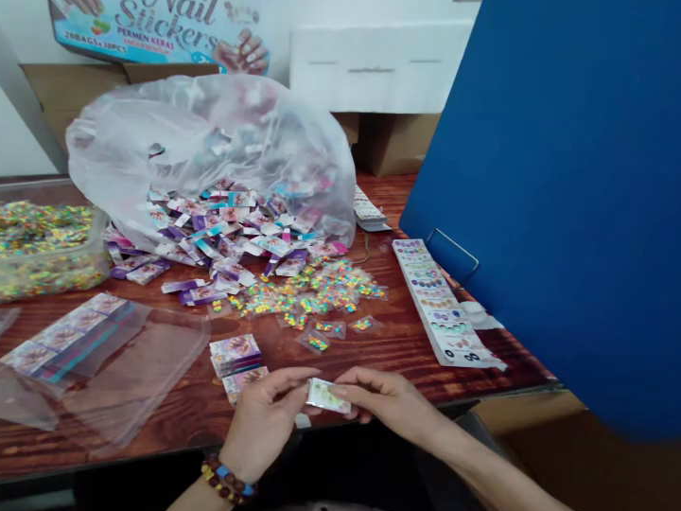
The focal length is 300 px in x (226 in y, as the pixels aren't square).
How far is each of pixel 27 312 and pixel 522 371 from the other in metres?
0.786

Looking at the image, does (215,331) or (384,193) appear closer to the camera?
(215,331)

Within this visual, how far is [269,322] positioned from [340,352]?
125 millimetres

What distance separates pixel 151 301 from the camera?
1.523ft

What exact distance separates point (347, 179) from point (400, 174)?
22.28 inches

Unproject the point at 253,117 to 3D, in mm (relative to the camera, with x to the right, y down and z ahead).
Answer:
(-203, -420, 703)

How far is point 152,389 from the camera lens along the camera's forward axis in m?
0.327

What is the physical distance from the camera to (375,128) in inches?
41.01

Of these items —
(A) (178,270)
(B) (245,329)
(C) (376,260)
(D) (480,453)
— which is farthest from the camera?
(C) (376,260)

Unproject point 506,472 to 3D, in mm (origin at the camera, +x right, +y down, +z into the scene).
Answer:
(130, 231, 249)

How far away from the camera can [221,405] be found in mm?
327

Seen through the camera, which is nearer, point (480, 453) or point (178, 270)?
point (480, 453)

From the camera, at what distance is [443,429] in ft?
0.871

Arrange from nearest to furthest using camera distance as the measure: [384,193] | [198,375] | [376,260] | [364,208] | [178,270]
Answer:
[198,375] < [178,270] < [376,260] < [364,208] < [384,193]

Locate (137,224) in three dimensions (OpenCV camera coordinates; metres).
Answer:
(-0.379, -0.079, 0.506)

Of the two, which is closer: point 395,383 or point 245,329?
point 395,383

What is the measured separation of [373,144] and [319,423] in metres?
1.069

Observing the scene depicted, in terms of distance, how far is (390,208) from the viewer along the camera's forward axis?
0.918 m

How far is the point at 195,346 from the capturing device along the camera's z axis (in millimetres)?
394

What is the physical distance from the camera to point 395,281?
0.608m

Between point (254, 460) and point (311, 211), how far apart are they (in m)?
0.541

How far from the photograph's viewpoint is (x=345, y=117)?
1.007 metres

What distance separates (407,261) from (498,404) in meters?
0.326
